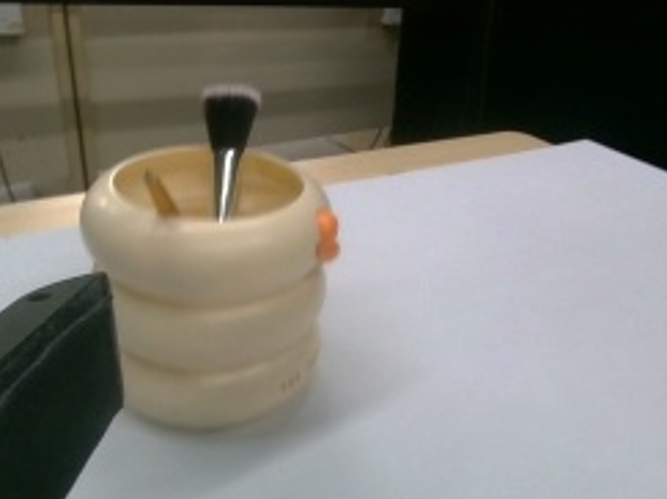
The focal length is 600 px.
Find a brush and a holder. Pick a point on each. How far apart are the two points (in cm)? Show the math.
Brush: pixel (226, 143), depth ≈ 26.7 cm
Holder: pixel (207, 289), depth ≈ 21.7 cm
Offset in the image plane ≈ 6.3 cm
Depth offset = 26.7 − 21.7 = 5.0 cm
Total distance = √(offset in the image plane² + depth offset²) = √(6.3² + 5.0²) = 8.0 cm
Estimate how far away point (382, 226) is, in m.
0.449
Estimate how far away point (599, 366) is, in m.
0.325
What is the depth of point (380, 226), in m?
0.448
